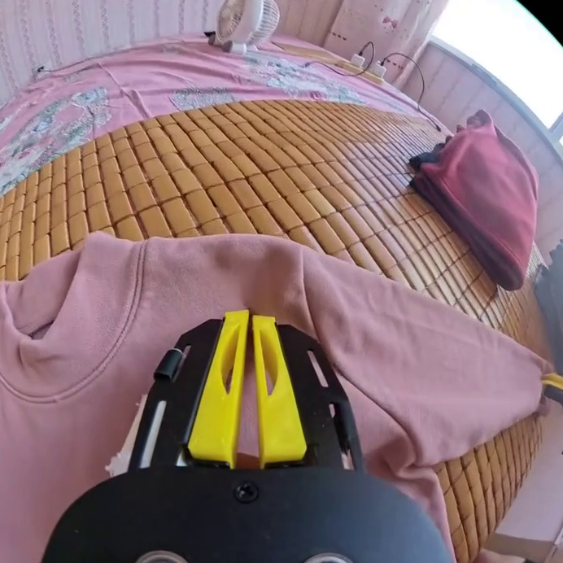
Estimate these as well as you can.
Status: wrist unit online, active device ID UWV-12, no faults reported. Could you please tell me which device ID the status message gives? The device ID given is UWV-12.
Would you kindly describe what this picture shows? A gripper is held over a pink long-sleeved top laid out on a brown tiled mat on a bed, with a small fan, a folded dark red item and a bright window further back.
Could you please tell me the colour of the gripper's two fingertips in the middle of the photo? Bright yellow
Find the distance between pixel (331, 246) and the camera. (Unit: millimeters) about 253 mm
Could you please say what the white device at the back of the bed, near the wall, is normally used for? It is a fan, normally used to blow air and keep people cool.
